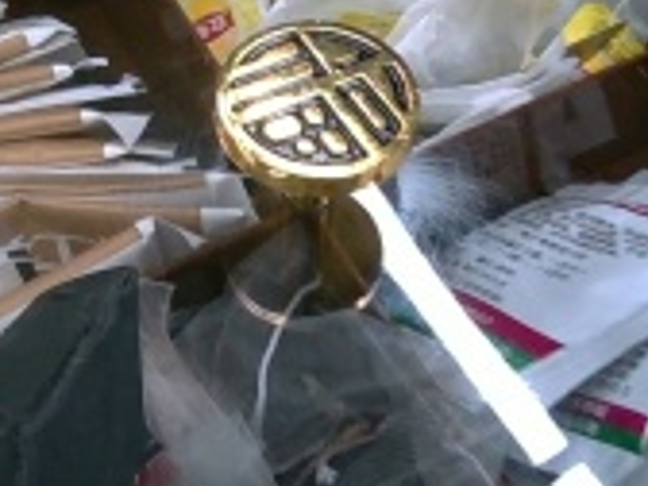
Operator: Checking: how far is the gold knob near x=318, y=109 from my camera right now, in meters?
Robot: The gold knob near x=318, y=109 sits about 0.134m away.
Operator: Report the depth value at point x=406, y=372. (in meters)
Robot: It's about 0.140m away.
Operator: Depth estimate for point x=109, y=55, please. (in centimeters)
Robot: The camera is 21.7cm from point x=109, y=55.
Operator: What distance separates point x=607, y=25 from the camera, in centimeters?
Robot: Roughly 21.8cm from the viewpoint.
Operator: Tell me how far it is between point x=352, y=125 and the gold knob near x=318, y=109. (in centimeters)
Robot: Close to 0.6cm.
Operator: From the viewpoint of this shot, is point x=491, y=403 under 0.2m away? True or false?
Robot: True.
